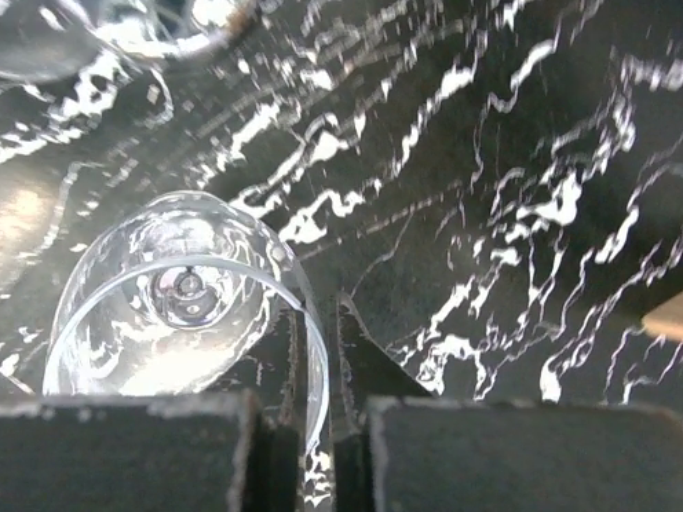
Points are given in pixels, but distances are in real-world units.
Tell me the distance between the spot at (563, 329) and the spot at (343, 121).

230 millimetres

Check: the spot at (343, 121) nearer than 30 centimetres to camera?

nope

